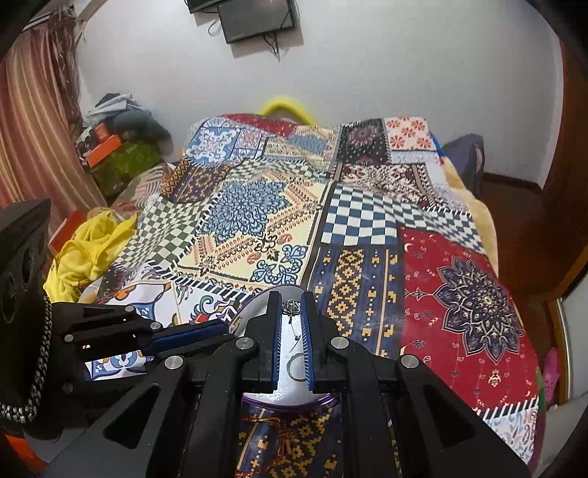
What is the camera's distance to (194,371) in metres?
0.065

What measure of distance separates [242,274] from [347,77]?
1.242 m

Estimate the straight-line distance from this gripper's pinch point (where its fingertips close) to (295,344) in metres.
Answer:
0.047

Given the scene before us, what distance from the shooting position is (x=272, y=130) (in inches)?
24.24

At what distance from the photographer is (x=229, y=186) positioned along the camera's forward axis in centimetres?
37.7

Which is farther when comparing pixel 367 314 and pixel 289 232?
pixel 289 232

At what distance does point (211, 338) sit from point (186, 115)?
5.392ft

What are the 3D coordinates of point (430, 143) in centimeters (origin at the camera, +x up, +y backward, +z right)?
(26.0, -46.6, 37.6)

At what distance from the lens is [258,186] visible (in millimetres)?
334

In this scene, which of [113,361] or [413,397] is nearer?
[413,397]

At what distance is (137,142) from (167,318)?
1.638 metres

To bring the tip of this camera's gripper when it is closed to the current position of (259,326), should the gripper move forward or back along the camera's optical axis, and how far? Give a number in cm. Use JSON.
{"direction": "back", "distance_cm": 3.9}

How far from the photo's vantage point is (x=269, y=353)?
75 mm

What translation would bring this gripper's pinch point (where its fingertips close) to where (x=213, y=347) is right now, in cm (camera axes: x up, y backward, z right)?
(-2.4, 1.2, -4.4)

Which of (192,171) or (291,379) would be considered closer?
(291,379)

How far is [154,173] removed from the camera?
37.28 inches

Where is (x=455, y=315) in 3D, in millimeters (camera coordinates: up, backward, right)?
(-60, -144, 141)

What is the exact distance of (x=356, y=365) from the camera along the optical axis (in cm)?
6.6

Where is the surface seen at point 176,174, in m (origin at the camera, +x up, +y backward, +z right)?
(0.165, -0.481, -0.262)

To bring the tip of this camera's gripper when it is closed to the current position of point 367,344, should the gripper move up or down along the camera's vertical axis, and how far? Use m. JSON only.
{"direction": "down", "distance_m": 0.042}

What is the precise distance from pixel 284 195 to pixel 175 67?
1492mm

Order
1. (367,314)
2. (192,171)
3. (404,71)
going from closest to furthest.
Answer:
1. (367,314)
2. (192,171)
3. (404,71)

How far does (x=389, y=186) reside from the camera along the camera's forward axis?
426mm

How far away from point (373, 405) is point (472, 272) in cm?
20.8

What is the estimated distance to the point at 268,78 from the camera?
105.7 cm

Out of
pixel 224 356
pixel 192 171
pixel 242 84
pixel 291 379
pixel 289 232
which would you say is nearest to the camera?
pixel 224 356

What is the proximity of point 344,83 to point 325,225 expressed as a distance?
116.4 cm
